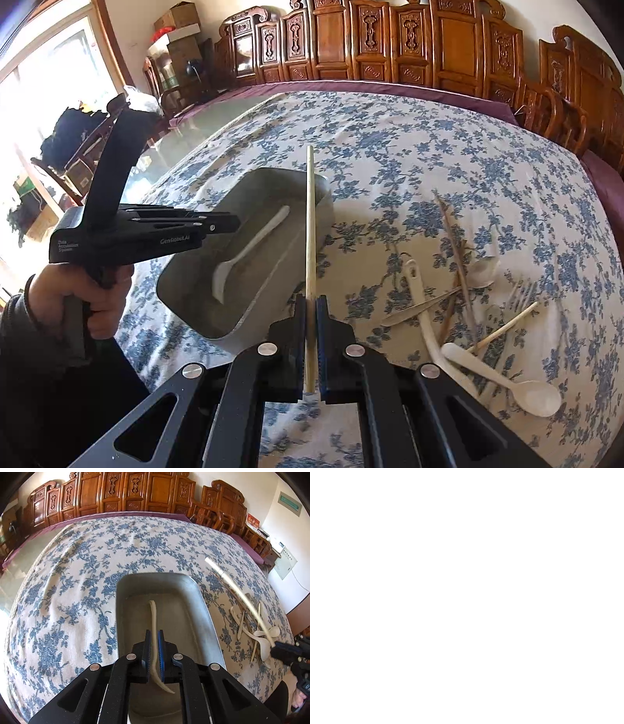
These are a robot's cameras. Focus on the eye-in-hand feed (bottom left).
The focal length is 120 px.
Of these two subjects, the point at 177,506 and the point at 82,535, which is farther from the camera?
the point at 177,506

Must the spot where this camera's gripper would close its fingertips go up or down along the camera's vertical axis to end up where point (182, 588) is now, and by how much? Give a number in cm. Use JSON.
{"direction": "up", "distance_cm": 6.2}

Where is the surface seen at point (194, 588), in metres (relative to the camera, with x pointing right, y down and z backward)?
(0.064, -0.025, -0.185)

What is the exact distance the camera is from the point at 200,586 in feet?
0.835

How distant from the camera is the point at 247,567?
14.92 inches

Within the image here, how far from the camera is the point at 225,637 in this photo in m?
0.195

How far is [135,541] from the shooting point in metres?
0.326

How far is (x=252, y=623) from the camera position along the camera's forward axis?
0.740 ft

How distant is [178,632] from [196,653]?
4.6cm

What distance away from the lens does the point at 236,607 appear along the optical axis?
0.243 metres

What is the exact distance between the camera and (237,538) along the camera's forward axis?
3.003 ft

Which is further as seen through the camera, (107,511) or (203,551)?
(107,511)

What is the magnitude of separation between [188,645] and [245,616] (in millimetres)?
179

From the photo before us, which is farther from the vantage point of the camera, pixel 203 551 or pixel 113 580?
pixel 203 551

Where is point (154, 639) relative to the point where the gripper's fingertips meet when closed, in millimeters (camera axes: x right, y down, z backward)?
(-1, 20, -44)

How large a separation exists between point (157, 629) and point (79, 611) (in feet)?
0.468

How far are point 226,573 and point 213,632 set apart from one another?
0.851ft

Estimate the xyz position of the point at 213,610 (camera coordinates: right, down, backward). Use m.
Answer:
(0.122, 0.013, -0.227)

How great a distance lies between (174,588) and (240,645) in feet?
0.606

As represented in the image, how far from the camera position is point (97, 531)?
352mm

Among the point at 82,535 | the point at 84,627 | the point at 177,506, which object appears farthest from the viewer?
the point at 177,506

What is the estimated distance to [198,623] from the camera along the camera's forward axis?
18.2cm

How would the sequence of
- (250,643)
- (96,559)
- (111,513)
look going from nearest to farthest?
(250,643)
(96,559)
(111,513)

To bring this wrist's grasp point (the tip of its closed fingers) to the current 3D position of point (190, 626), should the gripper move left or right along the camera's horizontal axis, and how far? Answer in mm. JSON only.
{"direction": "right", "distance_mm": 63}

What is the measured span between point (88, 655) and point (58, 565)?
255mm

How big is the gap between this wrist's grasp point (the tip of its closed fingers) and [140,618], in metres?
0.066

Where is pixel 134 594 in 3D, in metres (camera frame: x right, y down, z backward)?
(-0.036, -0.016, -0.206)
